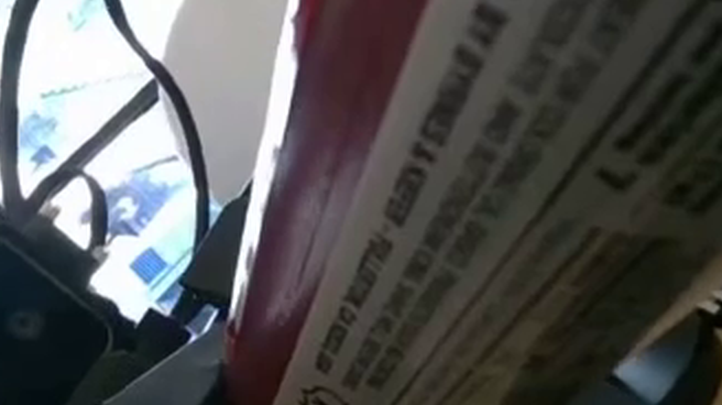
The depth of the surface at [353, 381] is 70 mm.
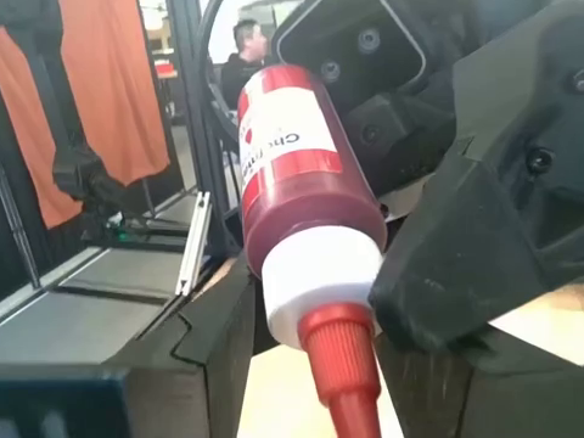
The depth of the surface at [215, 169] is 569 mm.
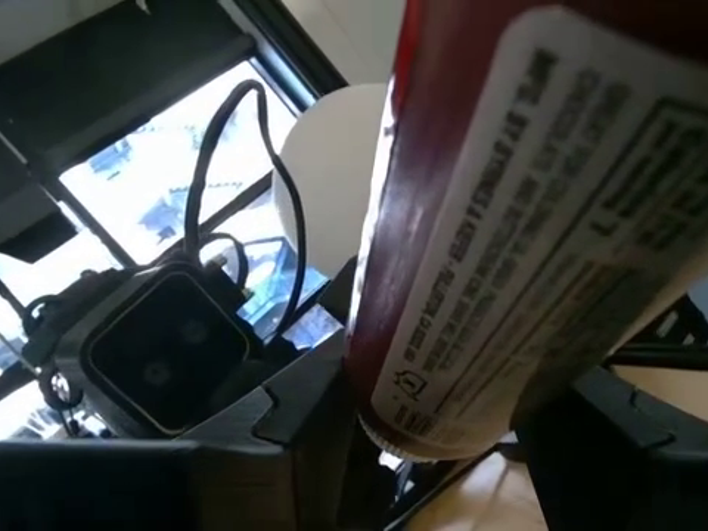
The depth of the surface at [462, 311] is 62 mm.
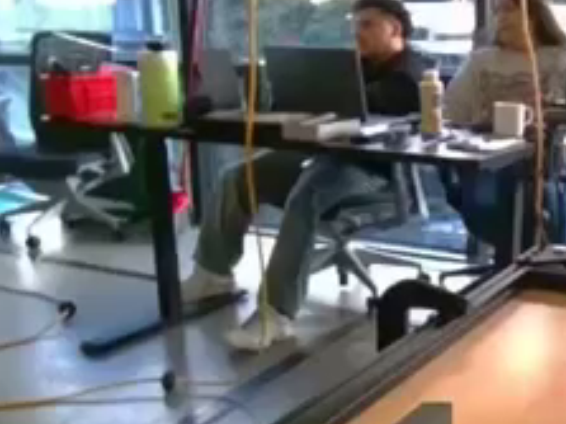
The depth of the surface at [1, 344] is 3399 mm.
